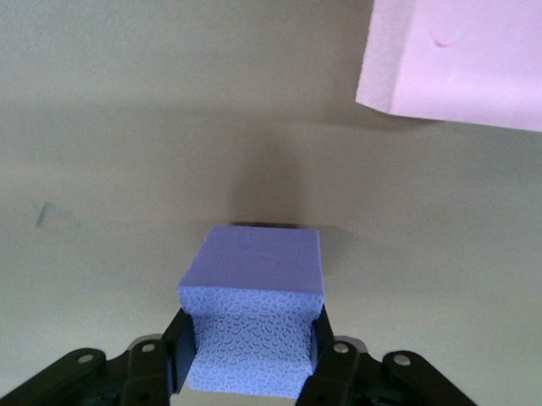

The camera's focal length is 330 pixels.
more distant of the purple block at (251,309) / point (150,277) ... point (150,277)
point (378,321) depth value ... 22.4 cm
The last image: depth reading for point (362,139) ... 17.7 cm
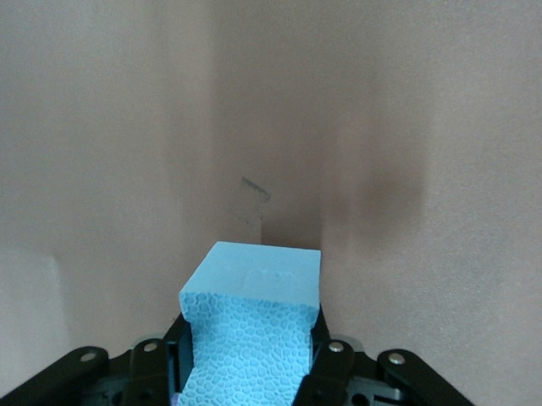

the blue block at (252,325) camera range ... 13.3 cm
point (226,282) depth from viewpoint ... 14.1 cm
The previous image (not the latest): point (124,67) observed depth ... 16.6 cm
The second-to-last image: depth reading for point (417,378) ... 9.7 cm
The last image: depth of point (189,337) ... 13.5 cm
